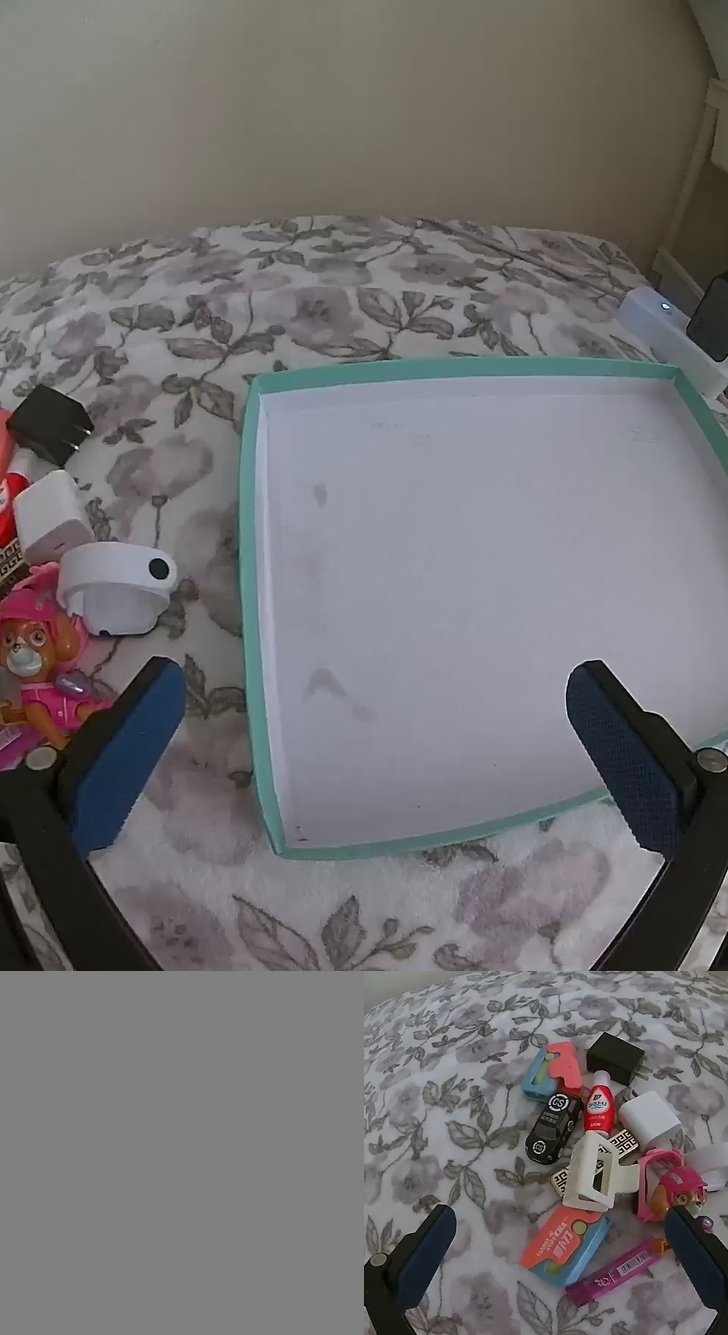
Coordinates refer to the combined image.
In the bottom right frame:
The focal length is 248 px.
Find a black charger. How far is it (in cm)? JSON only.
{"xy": [615, 1058], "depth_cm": 22.9}
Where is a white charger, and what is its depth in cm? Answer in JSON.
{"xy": [649, 1120], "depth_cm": 19.3}
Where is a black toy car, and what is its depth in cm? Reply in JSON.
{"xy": [552, 1130], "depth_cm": 20.6}
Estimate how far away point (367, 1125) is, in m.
0.280
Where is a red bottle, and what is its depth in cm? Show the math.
Location: (599, 1106)
Endpoints: (586, 1100), (614, 1104)
Size in the image = √((614 - 586)² + (1104 - 1100)²) = 28 px
Real size ≈ 2.5 cm
Distance from the camera = focal length × real size / size in the image = 248 × 2.5 / 28 = 22.1 cm
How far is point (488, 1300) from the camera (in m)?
0.165
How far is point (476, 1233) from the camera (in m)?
0.194
